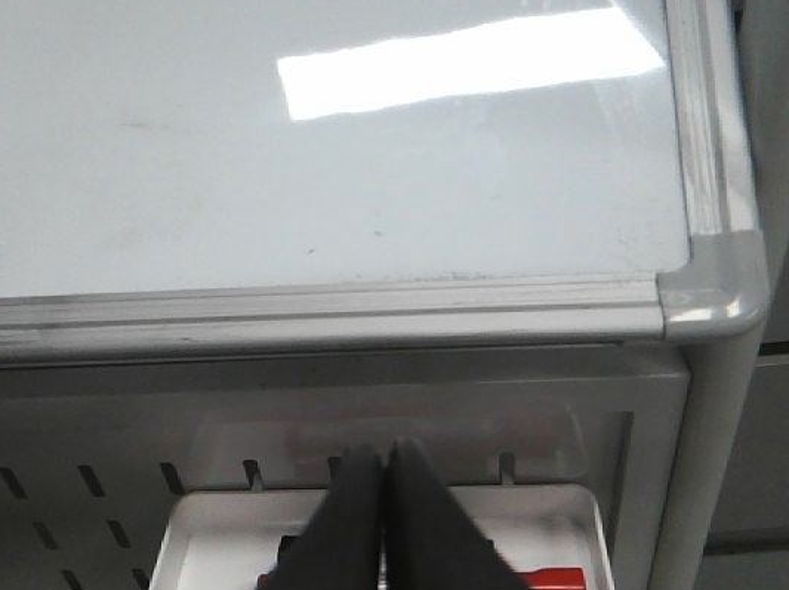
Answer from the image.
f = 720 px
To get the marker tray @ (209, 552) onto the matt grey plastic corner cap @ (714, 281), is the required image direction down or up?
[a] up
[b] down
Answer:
a
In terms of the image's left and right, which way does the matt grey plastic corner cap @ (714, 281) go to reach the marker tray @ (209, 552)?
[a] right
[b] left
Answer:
b
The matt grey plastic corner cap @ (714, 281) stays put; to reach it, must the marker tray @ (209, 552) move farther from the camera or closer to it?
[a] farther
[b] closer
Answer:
b
